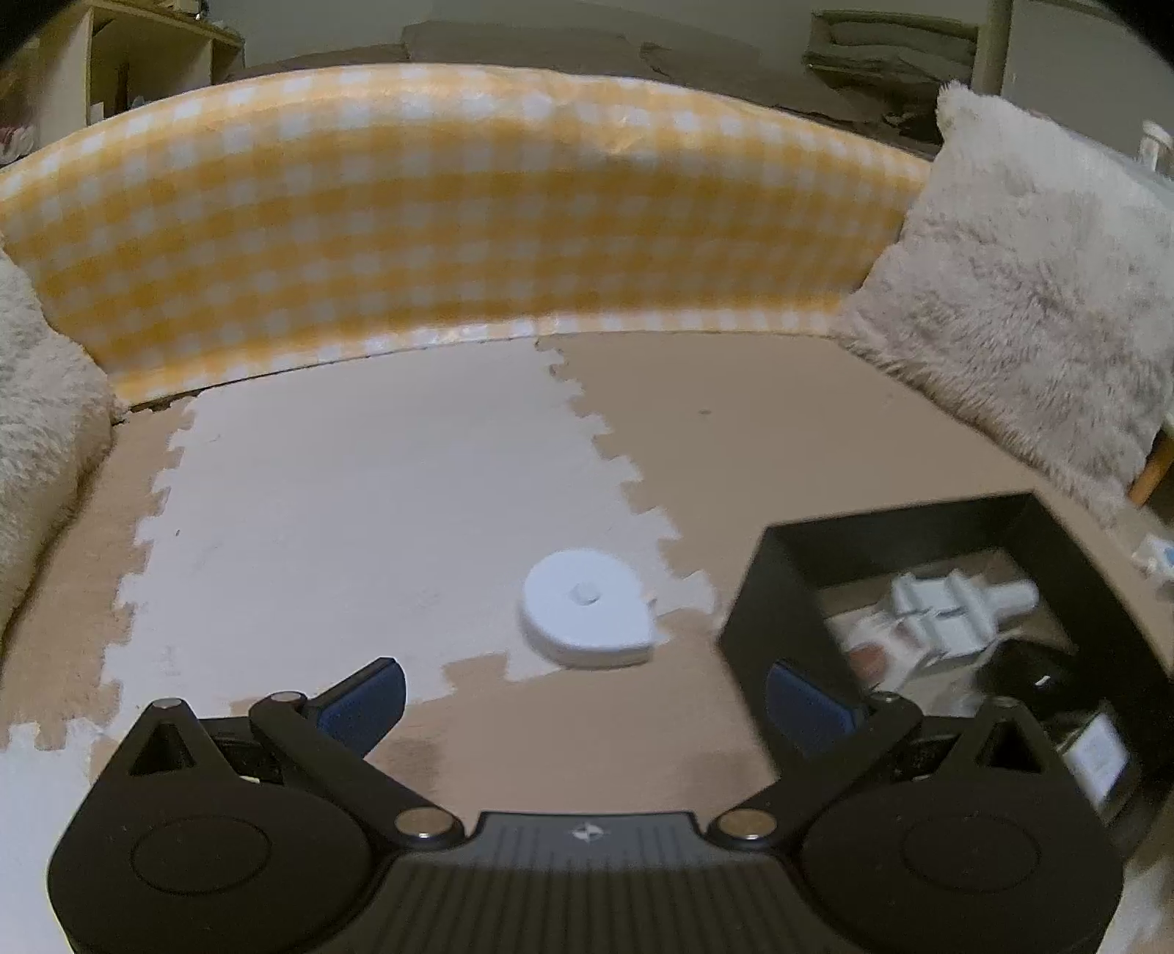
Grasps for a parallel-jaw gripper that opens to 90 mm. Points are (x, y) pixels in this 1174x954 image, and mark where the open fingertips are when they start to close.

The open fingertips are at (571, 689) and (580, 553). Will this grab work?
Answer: Yes

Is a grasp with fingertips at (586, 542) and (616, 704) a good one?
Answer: Yes

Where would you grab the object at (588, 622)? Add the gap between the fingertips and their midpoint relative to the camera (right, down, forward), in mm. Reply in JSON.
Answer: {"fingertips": [[505, 644], [657, 597]], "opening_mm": 70, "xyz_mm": [0, 35, 228]}

